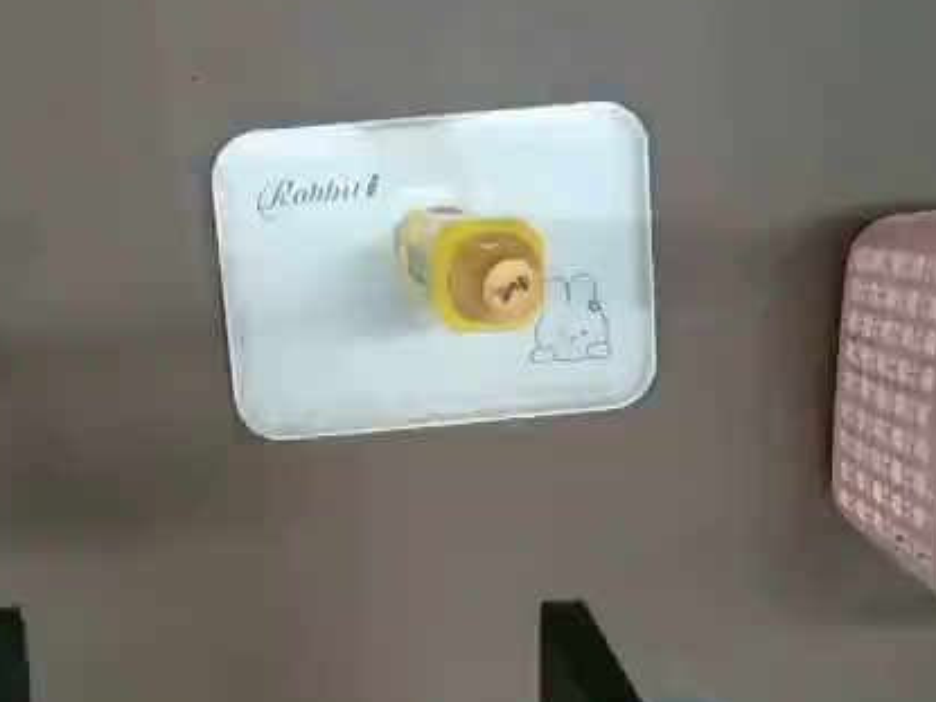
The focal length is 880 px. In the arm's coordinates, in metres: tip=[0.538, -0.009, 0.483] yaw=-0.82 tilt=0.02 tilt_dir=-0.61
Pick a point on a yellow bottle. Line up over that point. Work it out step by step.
Yellow bottle: pixel (474, 267)
Spot straight below the gripper: (317, 306)
Gap right in the image ≈ 0.081 m
Gap up in the image ≈ 0.041 m
Image right, in the arm's axes = (cos(yaw), sin(yaw)) = (cos(-0.82), sin(-0.82)) = (0.682, -0.731)
Image up, in the arm's axes = (-sin(yaw), cos(yaw)) = (0.731, 0.682)
Move = gap right × image right + gap up × image up = 0.081 × (0.682, -0.731) + 0.041 × (0.731, 0.682) = (0.085, -0.031) m
Goal = tip + move = (0.538, -0.009) + (0.085, -0.031) = (0.623, -0.040) m
Length of the move = √(0.085² + (-0.031)²) = 0.090 m
Lined up before moving (within 0.02 m)? 0.090 ≥ 0.02, so no
